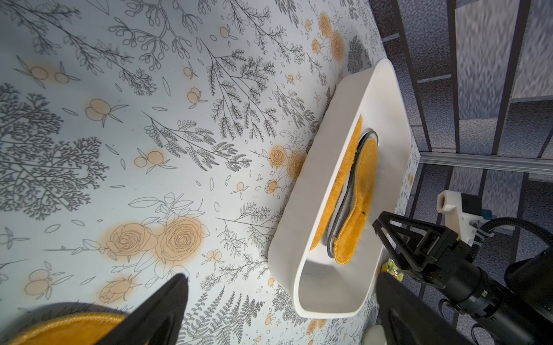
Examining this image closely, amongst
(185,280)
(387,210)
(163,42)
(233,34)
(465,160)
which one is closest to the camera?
(185,280)

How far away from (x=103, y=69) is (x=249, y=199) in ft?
0.55

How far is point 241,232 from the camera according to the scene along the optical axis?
9.26 inches

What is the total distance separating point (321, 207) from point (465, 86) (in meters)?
0.55

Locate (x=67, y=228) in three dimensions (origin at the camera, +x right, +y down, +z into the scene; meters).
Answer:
(-0.147, 0.037, 0.135)

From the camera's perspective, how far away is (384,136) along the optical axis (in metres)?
0.42

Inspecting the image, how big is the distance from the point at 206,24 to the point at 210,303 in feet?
0.89

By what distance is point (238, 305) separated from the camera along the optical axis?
248mm

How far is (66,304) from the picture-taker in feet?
0.46

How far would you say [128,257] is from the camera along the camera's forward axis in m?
0.16

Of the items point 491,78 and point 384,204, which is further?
point 491,78

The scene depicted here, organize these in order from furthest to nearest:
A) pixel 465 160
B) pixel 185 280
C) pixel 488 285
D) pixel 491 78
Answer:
1. pixel 465 160
2. pixel 491 78
3. pixel 488 285
4. pixel 185 280

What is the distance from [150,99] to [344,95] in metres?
0.24

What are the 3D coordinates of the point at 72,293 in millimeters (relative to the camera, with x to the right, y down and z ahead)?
(-151, 84, 142)

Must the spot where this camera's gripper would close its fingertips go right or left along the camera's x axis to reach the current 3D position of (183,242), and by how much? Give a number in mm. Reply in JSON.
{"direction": "left", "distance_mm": 94}

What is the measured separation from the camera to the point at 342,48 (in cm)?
32.2

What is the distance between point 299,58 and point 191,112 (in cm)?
16.4

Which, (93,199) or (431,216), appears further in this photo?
(431,216)

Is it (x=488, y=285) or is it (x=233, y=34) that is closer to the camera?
(x=233, y=34)

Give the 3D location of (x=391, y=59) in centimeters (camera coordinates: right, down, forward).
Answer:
(28.5, -26.6, 49.2)

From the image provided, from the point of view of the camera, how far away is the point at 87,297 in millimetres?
147

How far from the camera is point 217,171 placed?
204mm

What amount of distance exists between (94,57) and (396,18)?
51.3cm

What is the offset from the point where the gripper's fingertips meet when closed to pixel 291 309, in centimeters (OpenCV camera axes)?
(2.1, 16.7, 23.2)

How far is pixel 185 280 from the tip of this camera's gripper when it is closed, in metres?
0.05

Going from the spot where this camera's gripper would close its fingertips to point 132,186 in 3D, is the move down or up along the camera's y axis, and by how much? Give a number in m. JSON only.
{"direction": "up", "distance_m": 0.039}

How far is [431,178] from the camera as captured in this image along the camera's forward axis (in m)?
0.78
